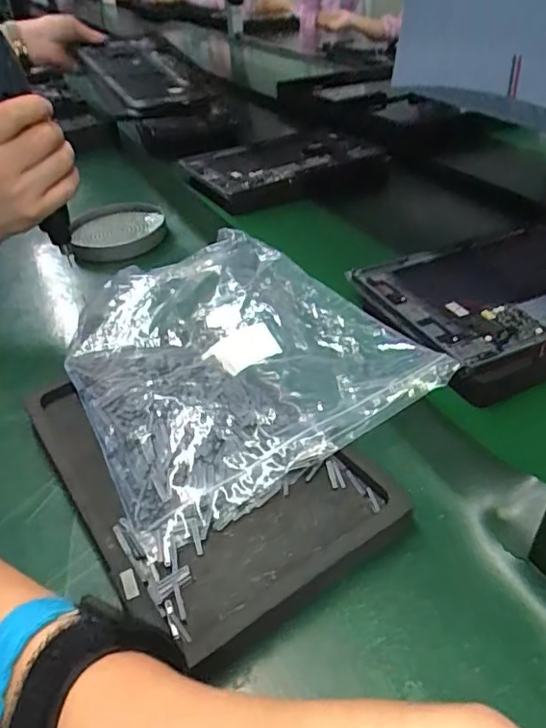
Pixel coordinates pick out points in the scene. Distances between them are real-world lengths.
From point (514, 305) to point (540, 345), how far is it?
0.052 meters

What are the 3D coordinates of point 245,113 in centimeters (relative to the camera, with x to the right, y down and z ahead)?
(-5.0, -45.6, 102.0)

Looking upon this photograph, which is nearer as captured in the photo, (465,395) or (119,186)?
(465,395)

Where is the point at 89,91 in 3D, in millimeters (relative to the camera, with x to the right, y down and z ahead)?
(-313, -466, 959)

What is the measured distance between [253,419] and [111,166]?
0.663 m

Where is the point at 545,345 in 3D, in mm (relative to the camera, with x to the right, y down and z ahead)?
(204, -14, 419)

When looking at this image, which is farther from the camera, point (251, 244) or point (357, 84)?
point (357, 84)

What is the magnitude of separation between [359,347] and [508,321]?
0.420ft

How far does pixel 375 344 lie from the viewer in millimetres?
414

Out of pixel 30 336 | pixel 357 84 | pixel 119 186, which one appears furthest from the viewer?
pixel 357 84

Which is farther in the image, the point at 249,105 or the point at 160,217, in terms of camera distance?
the point at 249,105

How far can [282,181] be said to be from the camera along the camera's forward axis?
2.415 ft

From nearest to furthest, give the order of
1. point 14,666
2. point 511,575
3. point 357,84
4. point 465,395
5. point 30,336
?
point 14,666 < point 511,575 < point 465,395 < point 30,336 < point 357,84

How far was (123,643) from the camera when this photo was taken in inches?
6.39

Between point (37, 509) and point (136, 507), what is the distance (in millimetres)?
79

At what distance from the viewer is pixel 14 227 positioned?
1.653ft

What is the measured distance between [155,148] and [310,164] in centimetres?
28.6

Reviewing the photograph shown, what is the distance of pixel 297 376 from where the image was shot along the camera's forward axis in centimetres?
39.7

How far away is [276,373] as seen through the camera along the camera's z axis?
405 millimetres

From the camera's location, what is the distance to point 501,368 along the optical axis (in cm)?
40.5

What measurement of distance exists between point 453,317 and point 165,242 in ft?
1.114

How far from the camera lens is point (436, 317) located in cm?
46.0

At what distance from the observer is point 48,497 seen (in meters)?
0.364
